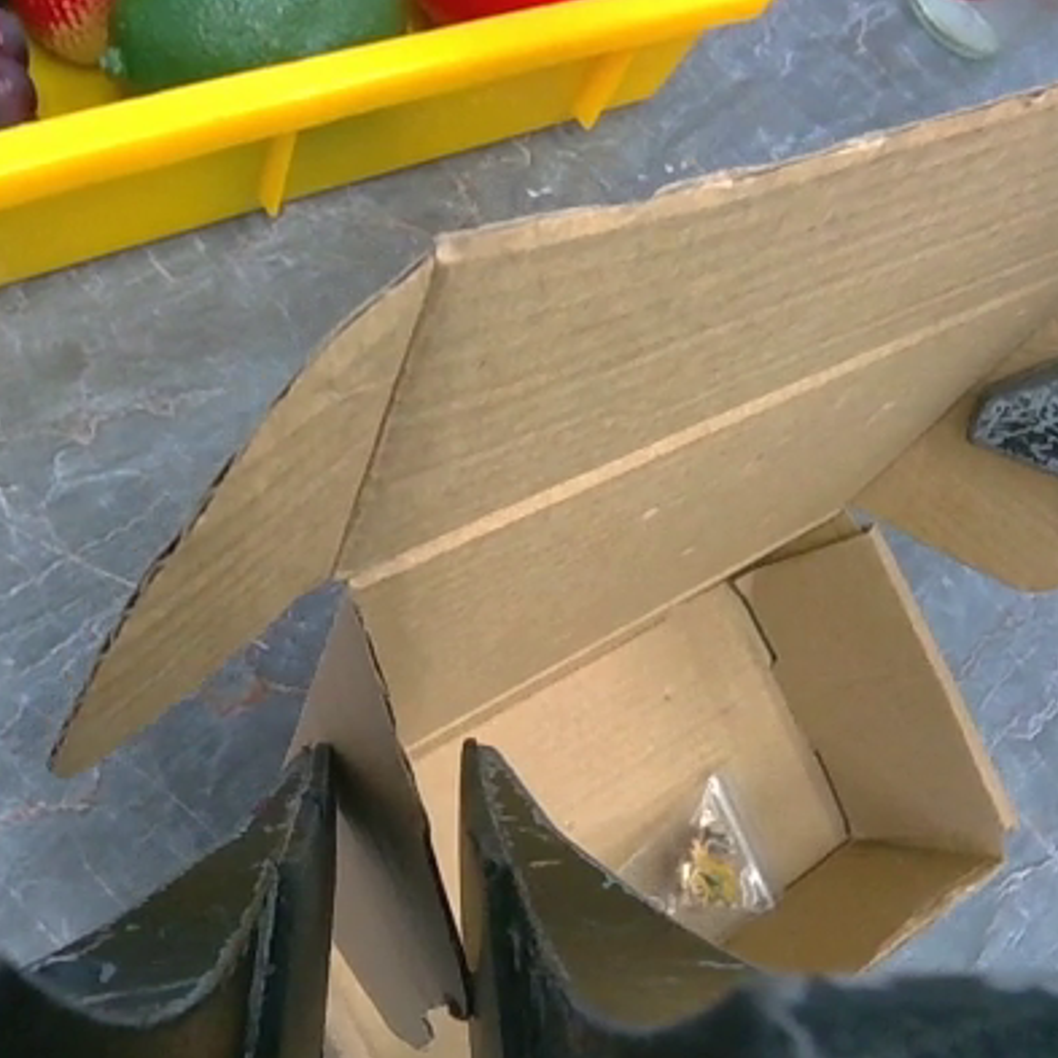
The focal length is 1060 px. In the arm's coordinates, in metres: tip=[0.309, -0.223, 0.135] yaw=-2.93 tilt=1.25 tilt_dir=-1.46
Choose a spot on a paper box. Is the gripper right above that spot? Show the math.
Paper box: pixel (577, 461)
Going straight down, the gripper lands at: (258, 893)
Error right in the picture ≈ 0.014 m
Error up in the picture ≈ 0.034 m
Picture right, in the arm's axes = (cos(yaw), sin(yaw)) = (cos(-2.93), sin(-2.93)) = (-0.978, -0.210)
Picture up, in the arm's axes = (-sin(yaw), cos(yaw)) = (0.210, -0.978)
Move = error right × picture right + error up × picture up = 0.014 × (-0.978, -0.210) + 0.034 × (0.210, -0.978) = (-0.007, -0.036) m
Goal = tip + move = (0.309, -0.223) + (-0.007, -0.036) = (0.302, -0.259) m
Distance to move = √((-0.007)² + (-0.036)²) = 0.037 m
Lined up (within 0.02 m)? 0.037 ≥ 0.02, so no
